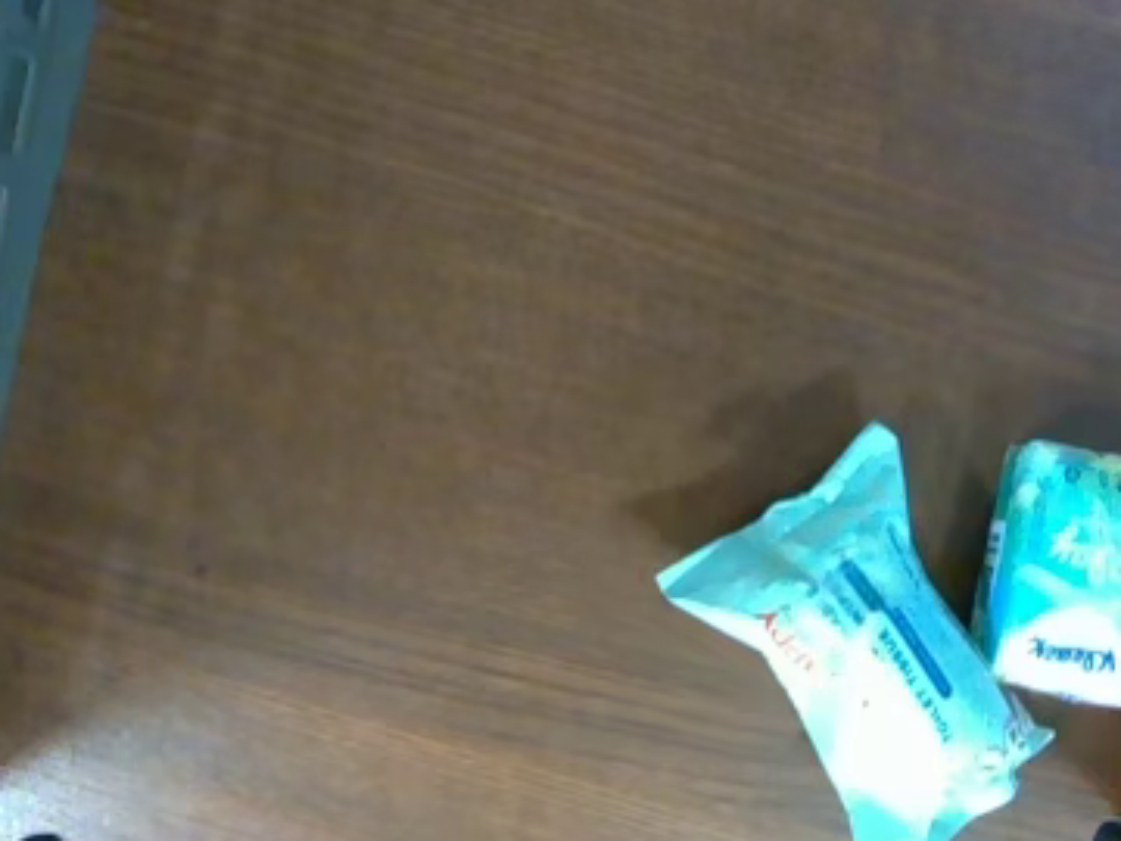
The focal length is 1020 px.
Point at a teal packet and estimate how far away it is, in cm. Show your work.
Location: (811, 587)
Opposite edges: (773, 506), (989, 811)
Size in pixels = √((989 - 773)² + (811 - 506)²) = 374 px
True size ≈ 11.4 cm
Depth = focal length · true size / size in pixels = 1020 · 11.4 / 374 = 31.1 cm
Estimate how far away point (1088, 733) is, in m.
0.345
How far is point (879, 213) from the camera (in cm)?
32.9
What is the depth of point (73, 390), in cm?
34.4
